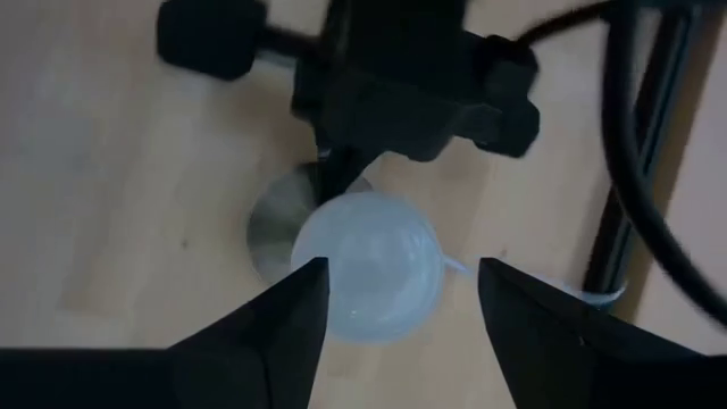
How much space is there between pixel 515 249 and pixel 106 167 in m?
0.305

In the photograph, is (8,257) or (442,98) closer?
(442,98)

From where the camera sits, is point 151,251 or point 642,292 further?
point 642,292

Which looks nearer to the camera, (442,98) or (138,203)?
(442,98)

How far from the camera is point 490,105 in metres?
0.125

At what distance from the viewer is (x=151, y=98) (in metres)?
0.233

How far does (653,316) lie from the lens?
35.0 cm

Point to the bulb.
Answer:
(366, 267)

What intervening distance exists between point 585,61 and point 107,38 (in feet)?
1.193

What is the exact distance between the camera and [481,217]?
0.980 ft

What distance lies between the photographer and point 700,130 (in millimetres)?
354

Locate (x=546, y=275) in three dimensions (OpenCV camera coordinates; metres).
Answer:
(0.158, 0.060, 0.319)

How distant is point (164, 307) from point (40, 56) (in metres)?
0.169

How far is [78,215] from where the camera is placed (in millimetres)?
226

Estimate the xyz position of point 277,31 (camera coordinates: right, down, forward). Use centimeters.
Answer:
(-4.1, -8.2, 17.1)

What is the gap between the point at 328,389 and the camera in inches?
10.78

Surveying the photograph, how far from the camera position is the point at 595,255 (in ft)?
1.073

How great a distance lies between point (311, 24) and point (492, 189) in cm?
18.6
